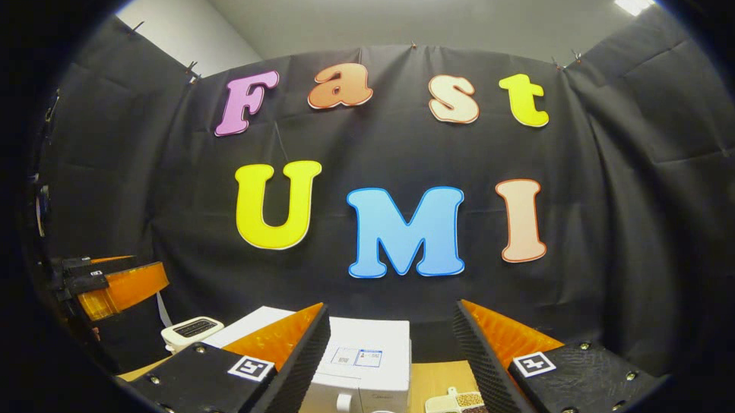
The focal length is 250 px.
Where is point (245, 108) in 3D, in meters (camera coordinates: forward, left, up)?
(0.805, 0.496, 0.434)

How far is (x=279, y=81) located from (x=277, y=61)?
6.19 inches

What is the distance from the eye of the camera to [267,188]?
2.497ft

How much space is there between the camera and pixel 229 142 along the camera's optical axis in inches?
30.69

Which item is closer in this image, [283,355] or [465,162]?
[283,355]

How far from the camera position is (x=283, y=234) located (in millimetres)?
735

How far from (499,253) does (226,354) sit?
0.769 meters

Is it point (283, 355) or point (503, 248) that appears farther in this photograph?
point (503, 248)

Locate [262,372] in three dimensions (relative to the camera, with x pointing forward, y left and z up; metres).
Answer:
(0.065, 0.042, -0.072)

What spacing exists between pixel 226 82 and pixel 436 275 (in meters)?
1.216

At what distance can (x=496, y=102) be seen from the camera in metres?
0.733

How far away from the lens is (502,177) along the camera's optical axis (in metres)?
0.702

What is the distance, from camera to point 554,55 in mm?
691

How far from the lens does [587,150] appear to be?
0.604 meters

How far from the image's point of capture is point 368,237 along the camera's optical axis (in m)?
0.725

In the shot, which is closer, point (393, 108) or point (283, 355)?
point (283, 355)

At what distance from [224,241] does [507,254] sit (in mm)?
941

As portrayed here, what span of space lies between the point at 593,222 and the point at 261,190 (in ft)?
3.836

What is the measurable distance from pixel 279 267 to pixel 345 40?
7.031 ft

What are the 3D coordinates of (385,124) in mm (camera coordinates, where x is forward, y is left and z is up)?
(758, -56, 308)

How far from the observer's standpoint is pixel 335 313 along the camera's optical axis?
27.61 inches
